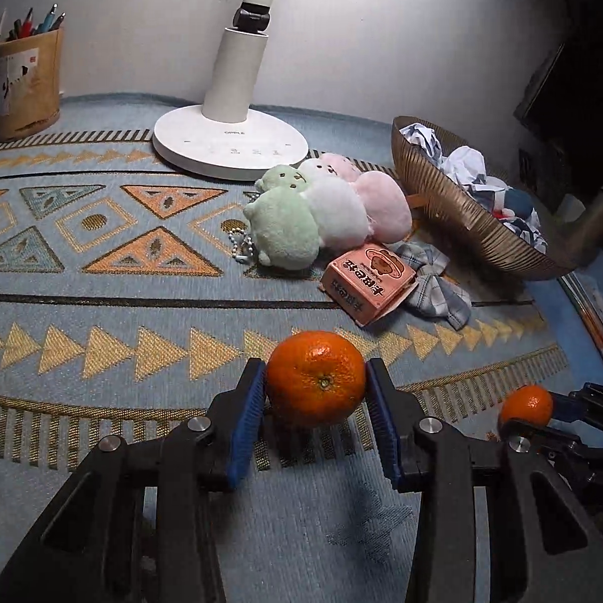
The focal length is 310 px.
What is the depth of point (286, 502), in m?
0.107
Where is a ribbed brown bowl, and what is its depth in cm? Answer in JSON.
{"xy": [448, 207], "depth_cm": 22.9}
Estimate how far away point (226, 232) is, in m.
0.199
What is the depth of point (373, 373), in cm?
10.6
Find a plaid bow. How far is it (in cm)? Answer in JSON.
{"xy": [434, 297], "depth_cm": 21.3}
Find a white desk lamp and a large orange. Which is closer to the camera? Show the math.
White desk lamp: at (223, 140), depth ≈ 25.0 cm
Large orange: at (315, 369), depth ≈ 10.5 cm
Depths: 10.5 < 25.0
Answer: large orange
